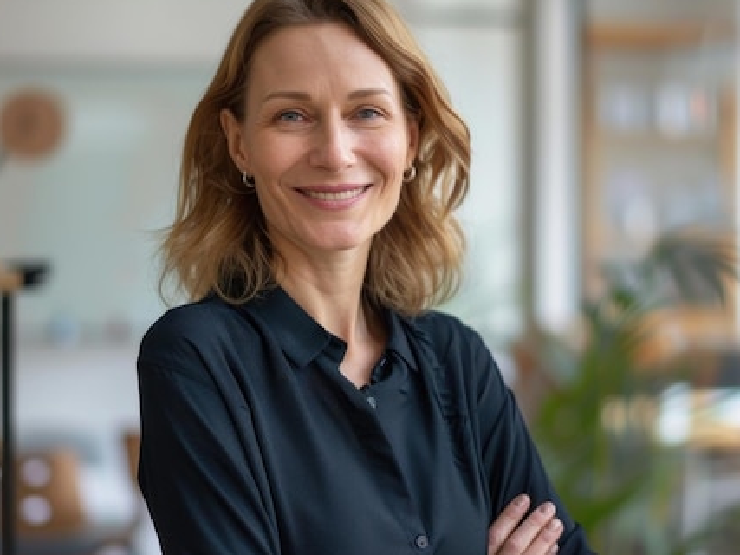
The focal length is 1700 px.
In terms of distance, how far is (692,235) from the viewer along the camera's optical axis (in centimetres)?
517

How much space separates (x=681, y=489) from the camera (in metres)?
4.89

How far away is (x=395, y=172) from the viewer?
1756 millimetres

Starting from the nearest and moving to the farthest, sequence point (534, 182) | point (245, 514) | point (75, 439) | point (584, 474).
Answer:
point (245, 514) < point (584, 474) < point (534, 182) < point (75, 439)

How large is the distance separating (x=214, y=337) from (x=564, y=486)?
2418mm

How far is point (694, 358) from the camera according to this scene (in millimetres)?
5050

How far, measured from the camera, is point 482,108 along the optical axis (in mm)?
6290

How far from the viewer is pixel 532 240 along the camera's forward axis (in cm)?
631

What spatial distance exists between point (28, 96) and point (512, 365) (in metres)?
3.16

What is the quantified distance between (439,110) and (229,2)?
6.57 meters

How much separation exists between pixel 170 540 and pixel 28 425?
21.5 ft

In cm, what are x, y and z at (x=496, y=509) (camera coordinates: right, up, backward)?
(14, -26, -189)

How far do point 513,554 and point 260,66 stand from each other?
22.9 inches

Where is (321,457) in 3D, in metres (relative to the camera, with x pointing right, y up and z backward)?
(-0.05, -0.18, -1.69)

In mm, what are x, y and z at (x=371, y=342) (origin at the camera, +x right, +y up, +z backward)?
(2, -71, -1848)

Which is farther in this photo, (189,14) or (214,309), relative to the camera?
(189,14)

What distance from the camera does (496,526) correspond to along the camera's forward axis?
1.85 meters

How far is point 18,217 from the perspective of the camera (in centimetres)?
802

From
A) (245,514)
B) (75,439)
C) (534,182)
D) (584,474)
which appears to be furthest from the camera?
(75,439)

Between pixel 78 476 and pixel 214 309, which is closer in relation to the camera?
pixel 214 309

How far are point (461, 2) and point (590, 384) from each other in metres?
2.69

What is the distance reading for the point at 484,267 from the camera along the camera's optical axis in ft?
20.3

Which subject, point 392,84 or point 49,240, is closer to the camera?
point 392,84
